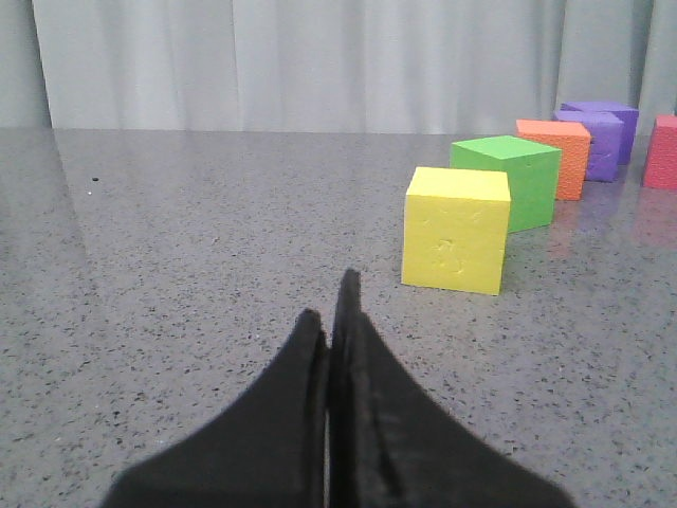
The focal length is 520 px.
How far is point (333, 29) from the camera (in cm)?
71.0
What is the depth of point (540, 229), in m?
0.42
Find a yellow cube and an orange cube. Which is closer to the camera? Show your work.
Yellow cube: pixel (457, 209), depth ≈ 30.4 cm
Orange cube: pixel (569, 137), depth ≈ 45.5 cm
Depths: 30.4 < 45.5
Answer: yellow cube
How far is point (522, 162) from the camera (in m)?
0.39
